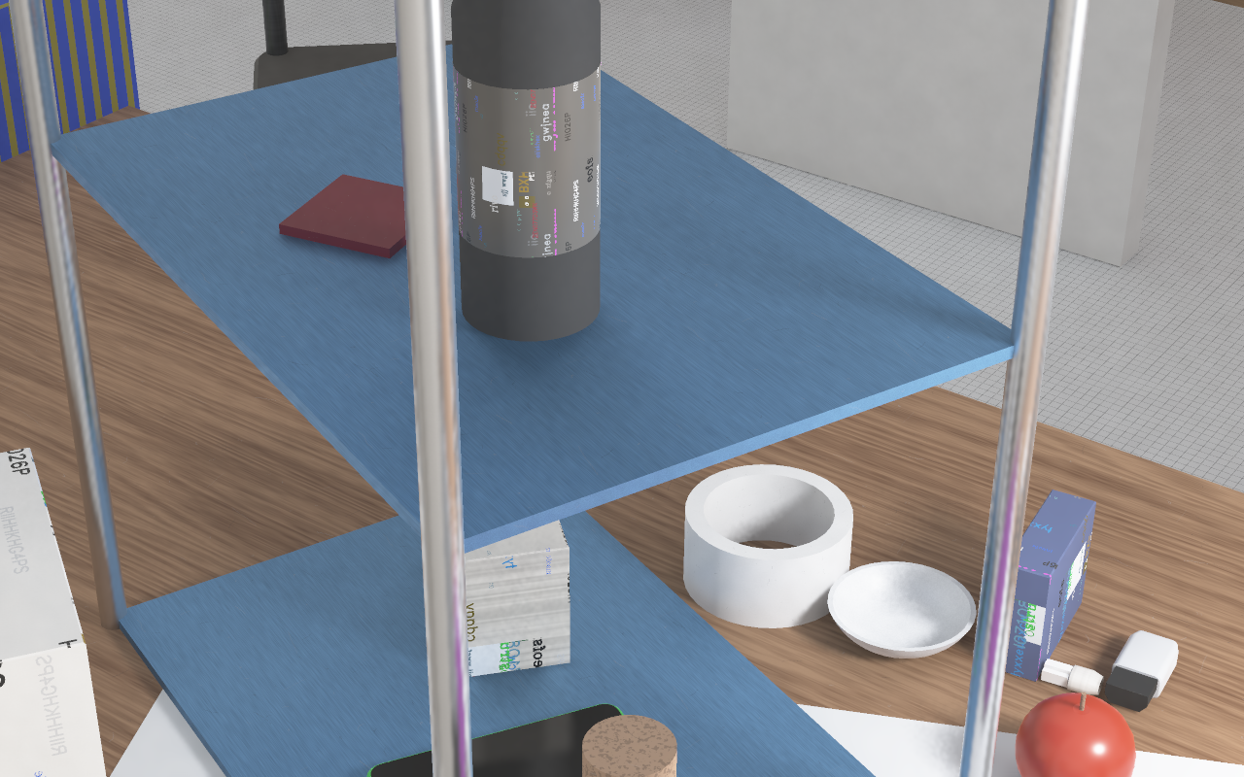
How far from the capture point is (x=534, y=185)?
0.879 meters

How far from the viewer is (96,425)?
116.9 cm

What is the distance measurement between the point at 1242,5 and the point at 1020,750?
11.241ft

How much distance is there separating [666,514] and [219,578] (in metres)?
0.274

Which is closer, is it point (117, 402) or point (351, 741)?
point (351, 741)

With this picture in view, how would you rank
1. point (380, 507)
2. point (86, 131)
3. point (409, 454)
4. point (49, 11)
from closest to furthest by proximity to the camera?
point (409, 454) < point (86, 131) < point (380, 507) < point (49, 11)

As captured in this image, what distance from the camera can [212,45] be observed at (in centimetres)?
404.7

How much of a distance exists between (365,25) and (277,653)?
10.026ft

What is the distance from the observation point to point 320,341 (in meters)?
0.916

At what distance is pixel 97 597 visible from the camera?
122.9cm

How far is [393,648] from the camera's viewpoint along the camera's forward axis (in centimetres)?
121.5

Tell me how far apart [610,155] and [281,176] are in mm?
161

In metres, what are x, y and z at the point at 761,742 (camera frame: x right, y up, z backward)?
(0.074, -0.187, -1.149)

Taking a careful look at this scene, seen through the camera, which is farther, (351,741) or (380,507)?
(380,507)

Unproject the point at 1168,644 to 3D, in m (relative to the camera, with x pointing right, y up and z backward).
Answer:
(0.304, -0.142, -1.207)

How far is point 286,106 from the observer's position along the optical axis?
1120 mm

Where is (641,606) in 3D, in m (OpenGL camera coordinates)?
(0.011, -0.125, -1.249)

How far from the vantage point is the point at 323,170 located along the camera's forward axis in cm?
105.6

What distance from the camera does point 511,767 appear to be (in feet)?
3.668

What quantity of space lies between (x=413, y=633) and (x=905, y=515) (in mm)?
320

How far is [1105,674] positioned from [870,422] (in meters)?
0.281

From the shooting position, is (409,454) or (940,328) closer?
(409,454)

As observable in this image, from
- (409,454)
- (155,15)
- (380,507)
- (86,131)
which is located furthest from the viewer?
(155,15)
